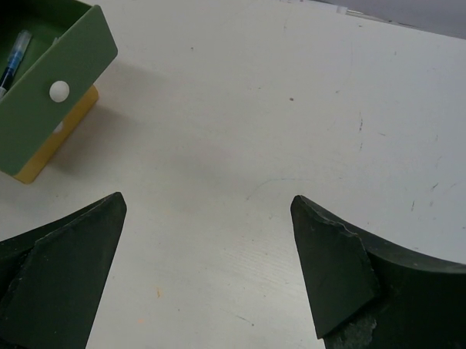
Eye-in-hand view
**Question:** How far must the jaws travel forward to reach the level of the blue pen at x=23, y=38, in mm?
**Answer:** 264 millimetres

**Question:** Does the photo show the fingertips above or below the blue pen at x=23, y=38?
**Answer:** below

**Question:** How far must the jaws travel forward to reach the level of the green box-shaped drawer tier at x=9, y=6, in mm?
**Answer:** 306 millimetres

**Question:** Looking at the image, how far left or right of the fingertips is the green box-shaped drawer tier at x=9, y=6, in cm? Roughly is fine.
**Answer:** left by 26 centimetres

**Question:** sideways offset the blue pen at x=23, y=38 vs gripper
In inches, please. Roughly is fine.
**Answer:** left by 9 inches

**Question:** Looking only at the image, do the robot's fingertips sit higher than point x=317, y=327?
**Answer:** yes

